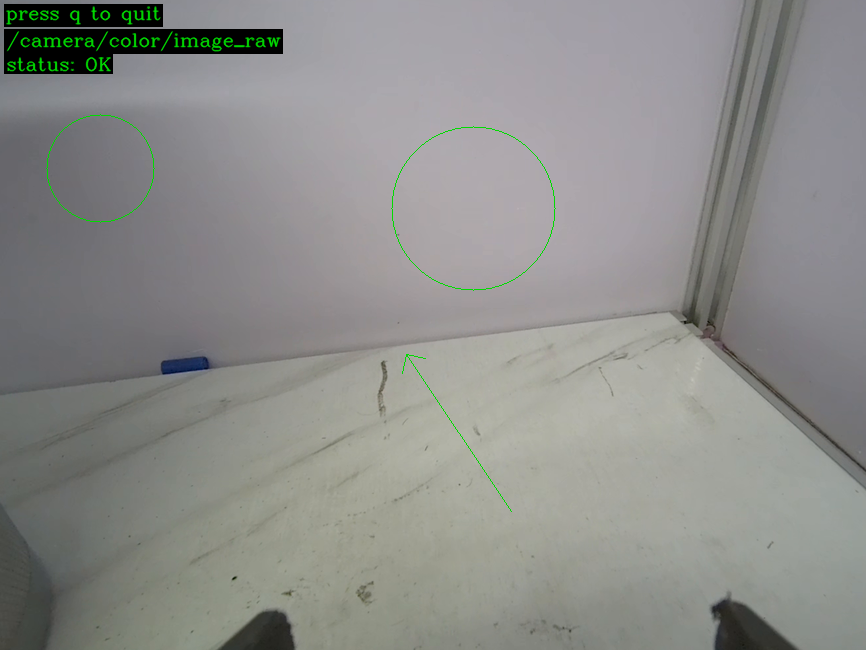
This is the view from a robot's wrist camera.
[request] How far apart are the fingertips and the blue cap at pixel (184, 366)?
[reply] 0.414 meters
